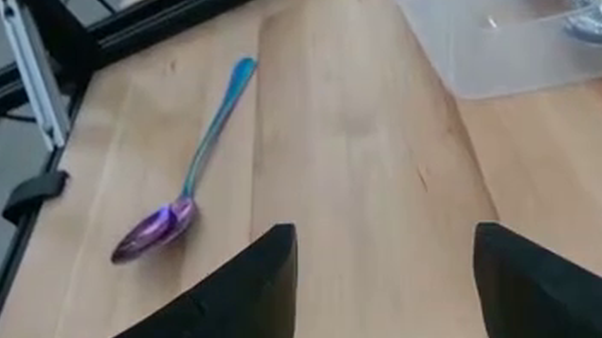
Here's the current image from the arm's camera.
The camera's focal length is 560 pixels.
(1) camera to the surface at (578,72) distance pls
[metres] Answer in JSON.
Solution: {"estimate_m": 0.289}
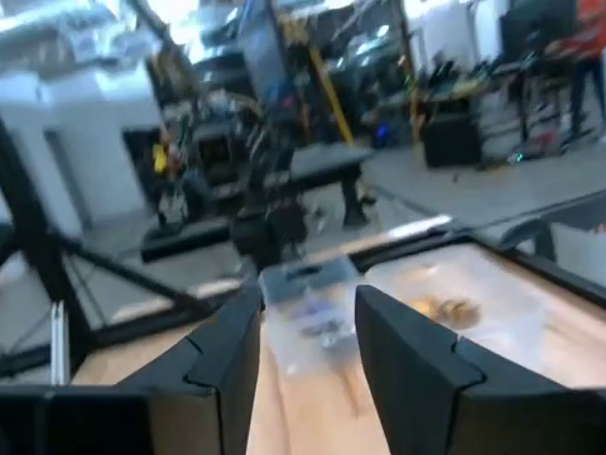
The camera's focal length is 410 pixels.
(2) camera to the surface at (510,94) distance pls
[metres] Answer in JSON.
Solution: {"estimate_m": 4.542}
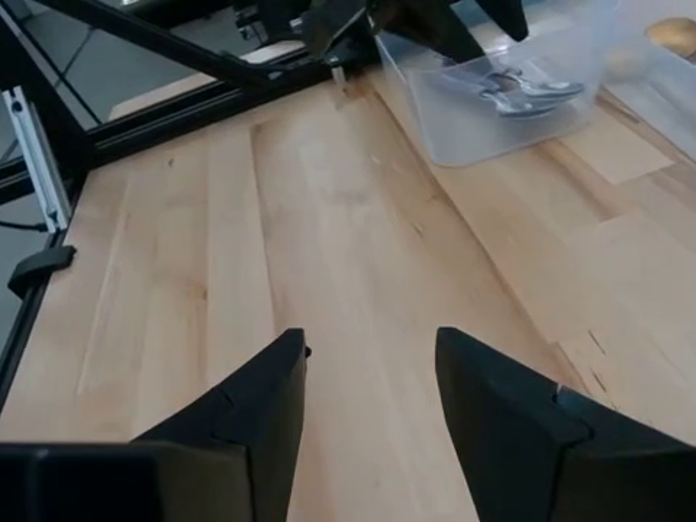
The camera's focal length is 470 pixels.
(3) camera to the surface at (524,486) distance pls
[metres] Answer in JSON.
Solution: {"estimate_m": 0.069}
